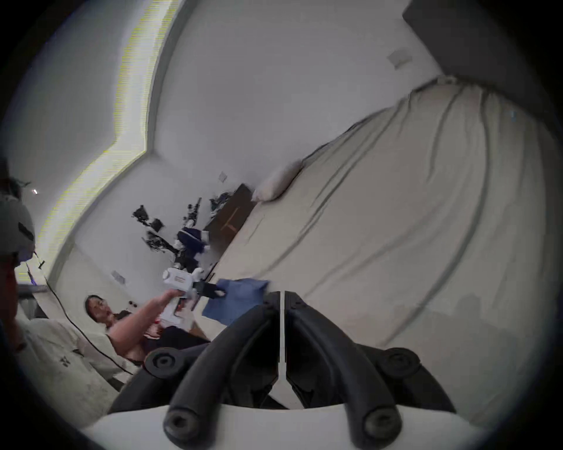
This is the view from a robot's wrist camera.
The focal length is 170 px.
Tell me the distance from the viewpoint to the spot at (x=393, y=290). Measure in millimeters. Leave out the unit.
252
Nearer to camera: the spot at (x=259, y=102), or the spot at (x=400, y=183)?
spot at (x=400, y=183)
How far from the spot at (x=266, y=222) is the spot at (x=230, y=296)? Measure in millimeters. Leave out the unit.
577
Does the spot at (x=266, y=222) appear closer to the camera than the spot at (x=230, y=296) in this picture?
no
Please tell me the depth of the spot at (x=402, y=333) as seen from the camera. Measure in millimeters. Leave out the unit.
187
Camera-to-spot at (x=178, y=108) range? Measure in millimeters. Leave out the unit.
1385
